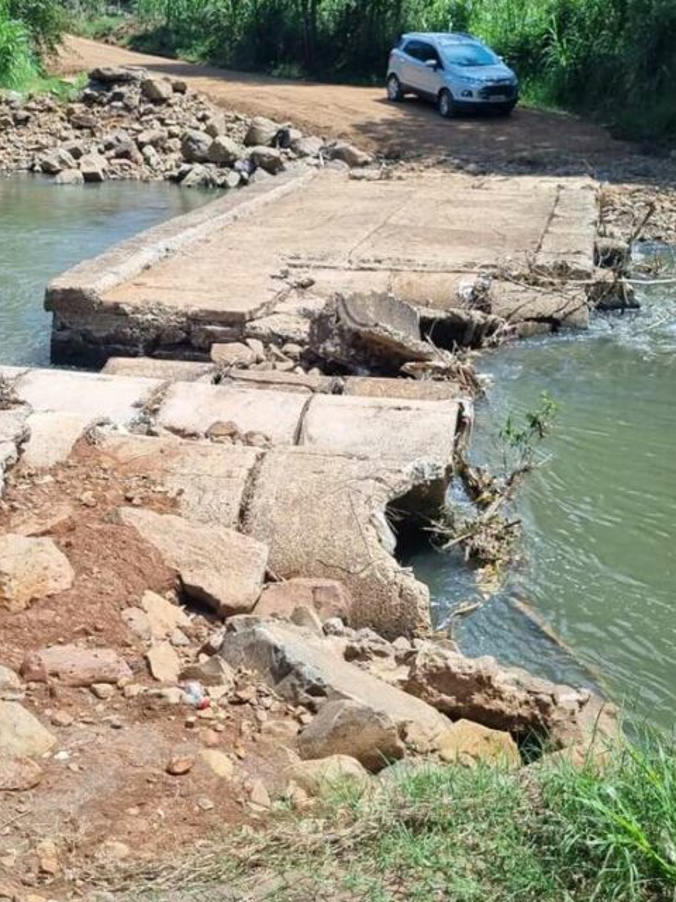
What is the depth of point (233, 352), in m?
8.891
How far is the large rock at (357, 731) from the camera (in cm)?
392.6
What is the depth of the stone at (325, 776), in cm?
371.7
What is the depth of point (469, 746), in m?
4.066
